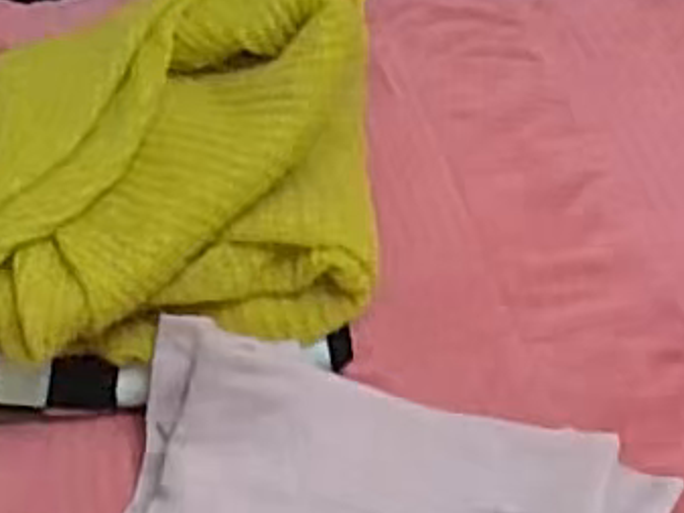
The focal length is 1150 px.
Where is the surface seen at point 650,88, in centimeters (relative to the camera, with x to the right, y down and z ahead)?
(21.3, -11.6, 78.4)

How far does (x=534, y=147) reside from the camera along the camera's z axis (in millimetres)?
750

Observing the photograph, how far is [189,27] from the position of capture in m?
0.630

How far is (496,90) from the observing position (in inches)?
30.79

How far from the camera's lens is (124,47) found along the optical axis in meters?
0.627

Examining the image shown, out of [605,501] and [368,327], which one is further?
[368,327]

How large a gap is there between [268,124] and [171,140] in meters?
0.052

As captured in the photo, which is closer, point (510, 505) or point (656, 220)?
point (510, 505)

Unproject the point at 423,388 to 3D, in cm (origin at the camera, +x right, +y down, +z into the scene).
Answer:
(4.7, 7.5, 66.0)

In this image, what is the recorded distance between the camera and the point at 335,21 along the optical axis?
0.617 m

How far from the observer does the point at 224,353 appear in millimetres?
609

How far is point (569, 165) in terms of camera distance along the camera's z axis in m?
0.741

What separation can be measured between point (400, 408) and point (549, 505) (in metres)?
0.090

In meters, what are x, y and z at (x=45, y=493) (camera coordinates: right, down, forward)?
(-0.158, 0.126, 0.624)

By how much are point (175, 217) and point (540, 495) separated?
0.763 ft

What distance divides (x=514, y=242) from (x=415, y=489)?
0.193 meters

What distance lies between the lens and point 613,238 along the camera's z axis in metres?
0.711

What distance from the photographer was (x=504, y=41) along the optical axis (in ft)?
2.669

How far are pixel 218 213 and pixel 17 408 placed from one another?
0.159m

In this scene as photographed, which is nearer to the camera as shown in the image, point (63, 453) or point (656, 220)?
point (63, 453)

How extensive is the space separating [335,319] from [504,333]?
11.0 cm
